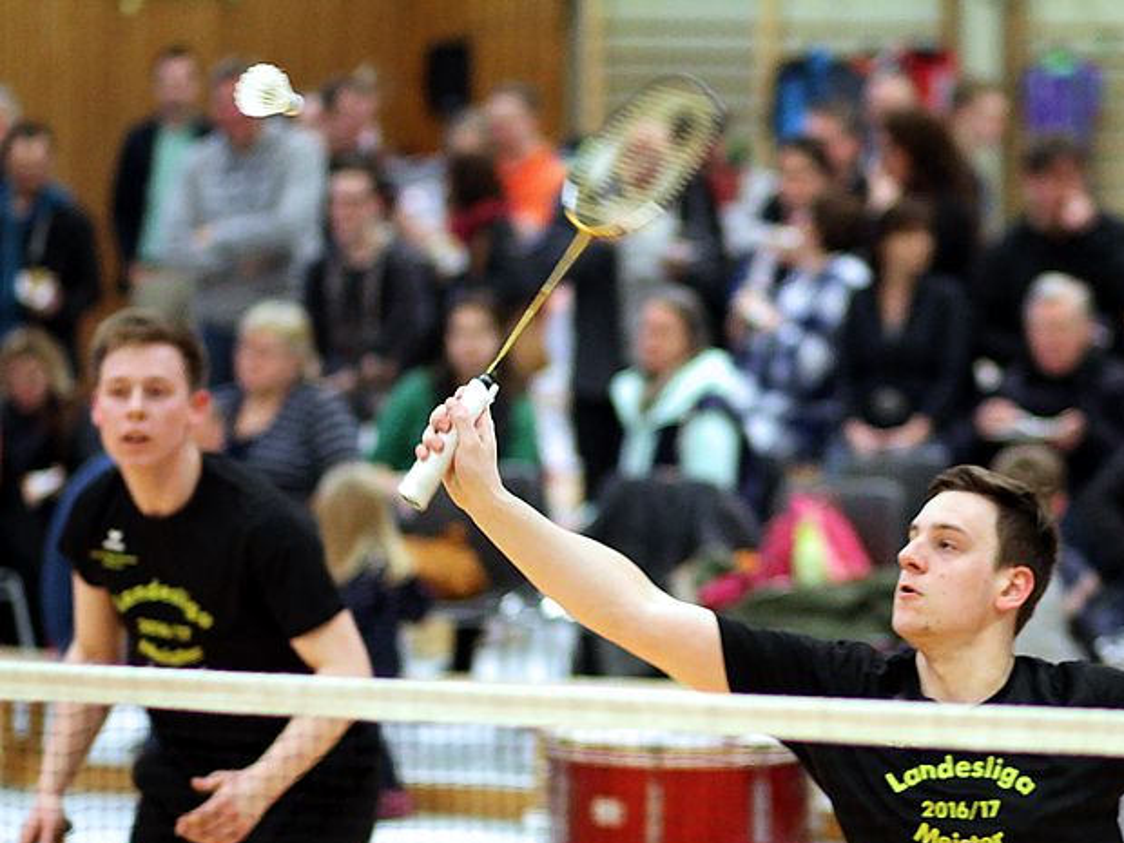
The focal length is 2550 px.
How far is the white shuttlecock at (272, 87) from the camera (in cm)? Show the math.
Opposite edges: (232, 96), (303, 97)
True size ≈ 16.2 cm
Size in pixels = √((303 − 232)² + (97 − 96)²) = 71 px
Depth = focal length × true size / size in pixels = 2550 × 16.2 / 71 = 581.8 cm
